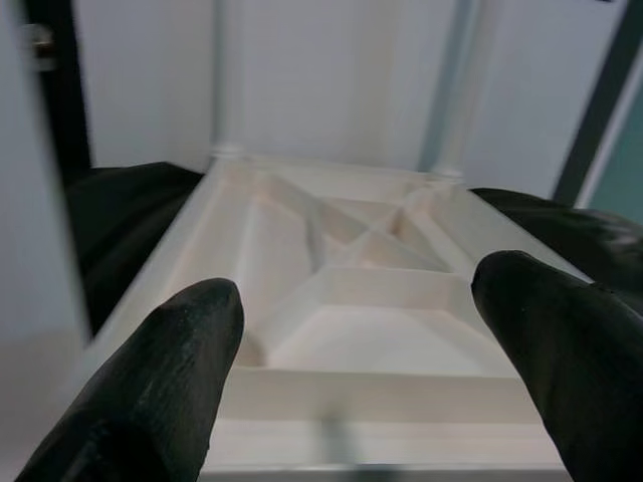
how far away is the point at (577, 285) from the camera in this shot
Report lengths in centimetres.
It's roughly 7.7 cm from the lens.

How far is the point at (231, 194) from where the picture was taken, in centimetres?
Somewhere near 49.5 cm.

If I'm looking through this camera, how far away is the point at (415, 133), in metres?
Approximately 0.637 m.

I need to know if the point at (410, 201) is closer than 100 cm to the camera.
yes

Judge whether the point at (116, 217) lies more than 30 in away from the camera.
no

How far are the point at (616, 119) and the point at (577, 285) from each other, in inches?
It comes to 31.8 in.

